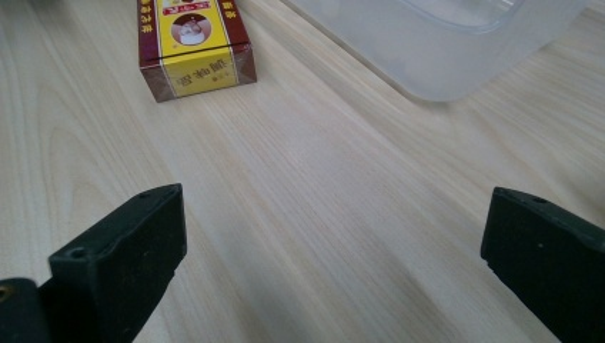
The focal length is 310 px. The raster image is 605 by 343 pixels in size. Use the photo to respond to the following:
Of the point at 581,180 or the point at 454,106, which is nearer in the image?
the point at 581,180

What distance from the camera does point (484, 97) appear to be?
17.7cm

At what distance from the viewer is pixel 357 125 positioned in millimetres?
167

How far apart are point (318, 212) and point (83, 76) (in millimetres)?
172

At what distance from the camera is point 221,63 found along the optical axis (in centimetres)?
16.9

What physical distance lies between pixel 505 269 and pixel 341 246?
0.204 feet

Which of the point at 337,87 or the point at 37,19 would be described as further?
the point at 37,19

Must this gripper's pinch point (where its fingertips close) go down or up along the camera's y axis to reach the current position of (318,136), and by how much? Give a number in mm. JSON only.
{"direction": "up", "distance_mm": 27}

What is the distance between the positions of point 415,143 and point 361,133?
28mm

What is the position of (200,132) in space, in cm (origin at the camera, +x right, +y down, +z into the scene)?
(-5.4, -2.2, 16.6)

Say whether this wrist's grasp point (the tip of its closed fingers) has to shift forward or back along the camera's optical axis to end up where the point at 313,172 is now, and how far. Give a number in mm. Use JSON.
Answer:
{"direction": "forward", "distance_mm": 38}

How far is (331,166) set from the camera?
152 millimetres

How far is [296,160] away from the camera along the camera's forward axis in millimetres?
154

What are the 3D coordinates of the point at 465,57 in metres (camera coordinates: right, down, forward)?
(0.074, -0.052, 0.139)

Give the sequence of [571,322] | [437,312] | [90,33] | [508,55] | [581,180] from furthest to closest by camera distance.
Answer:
1. [90,33]
2. [508,55]
3. [581,180]
4. [437,312]
5. [571,322]

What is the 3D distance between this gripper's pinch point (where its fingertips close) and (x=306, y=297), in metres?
0.041

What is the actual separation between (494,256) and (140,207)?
93 mm

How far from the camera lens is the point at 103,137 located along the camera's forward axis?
165 millimetres

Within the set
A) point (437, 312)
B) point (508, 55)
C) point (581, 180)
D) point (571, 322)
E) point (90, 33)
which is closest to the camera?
point (571, 322)

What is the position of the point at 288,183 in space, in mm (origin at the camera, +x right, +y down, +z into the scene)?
(-6, 5, 147)

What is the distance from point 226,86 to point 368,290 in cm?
13.5

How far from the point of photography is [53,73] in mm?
194

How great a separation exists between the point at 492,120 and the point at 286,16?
15.4 centimetres

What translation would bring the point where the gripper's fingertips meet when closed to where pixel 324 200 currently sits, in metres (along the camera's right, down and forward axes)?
(0.002, 0.005, 0.030)

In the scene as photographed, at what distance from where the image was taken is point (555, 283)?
66 mm

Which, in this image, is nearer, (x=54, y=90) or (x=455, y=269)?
(x=455, y=269)

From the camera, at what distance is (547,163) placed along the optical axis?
0.151m
